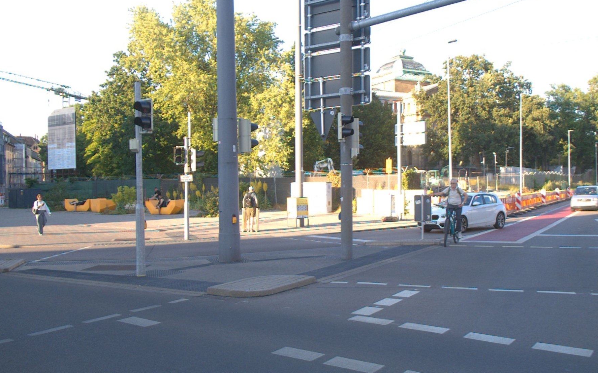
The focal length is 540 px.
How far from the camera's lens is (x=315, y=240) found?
18111mm

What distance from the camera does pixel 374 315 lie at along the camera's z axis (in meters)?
6.68

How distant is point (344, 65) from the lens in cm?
1253

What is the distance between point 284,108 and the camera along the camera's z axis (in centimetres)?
5315

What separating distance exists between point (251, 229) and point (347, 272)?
40.9ft

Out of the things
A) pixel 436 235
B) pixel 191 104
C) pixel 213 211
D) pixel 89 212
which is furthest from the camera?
pixel 191 104

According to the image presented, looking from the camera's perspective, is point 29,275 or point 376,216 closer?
point 29,275

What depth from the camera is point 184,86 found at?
2058 inches

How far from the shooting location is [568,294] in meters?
7.76

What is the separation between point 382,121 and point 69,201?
43.7 metres

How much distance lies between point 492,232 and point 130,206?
32913mm

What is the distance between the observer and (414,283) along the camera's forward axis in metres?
8.99

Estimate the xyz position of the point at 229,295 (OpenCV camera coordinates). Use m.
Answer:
(-1.02, 1.55, 8.06)

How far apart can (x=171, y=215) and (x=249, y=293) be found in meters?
29.1

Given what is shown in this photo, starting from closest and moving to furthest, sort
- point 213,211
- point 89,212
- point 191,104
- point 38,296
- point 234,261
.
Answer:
point 38,296 → point 234,261 → point 213,211 → point 89,212 → point 191,104

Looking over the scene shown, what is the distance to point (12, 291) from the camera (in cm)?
918

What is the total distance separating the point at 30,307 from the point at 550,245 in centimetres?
1230

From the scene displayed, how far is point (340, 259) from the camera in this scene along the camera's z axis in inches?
487

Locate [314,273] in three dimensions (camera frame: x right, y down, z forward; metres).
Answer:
(0.29, 1.57, 10.29)

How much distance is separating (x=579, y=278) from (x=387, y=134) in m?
65.9

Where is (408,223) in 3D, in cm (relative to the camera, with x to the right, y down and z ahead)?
(507, 163, 2503)

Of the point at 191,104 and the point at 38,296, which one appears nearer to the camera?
the point at 38,296

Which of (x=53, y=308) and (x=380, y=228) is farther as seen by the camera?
(x=380, y=228)
